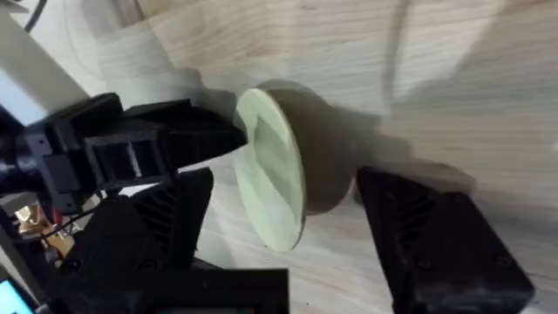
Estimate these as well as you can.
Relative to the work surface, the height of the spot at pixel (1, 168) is 13.7 centimetres.
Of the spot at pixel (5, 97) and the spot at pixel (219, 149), the spot at pixel (219, 149) is lower.
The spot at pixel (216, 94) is 0.0 centimetres above the work surface.
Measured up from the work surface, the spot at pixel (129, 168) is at 8.9 centimetres.
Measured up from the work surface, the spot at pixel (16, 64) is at 10.4 centimetres.
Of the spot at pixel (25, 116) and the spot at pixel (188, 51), the spot at pixel (25, 116) is higher.
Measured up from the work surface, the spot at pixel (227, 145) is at 2.9 centimetres.
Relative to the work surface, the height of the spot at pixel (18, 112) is 11.6 centimetres.
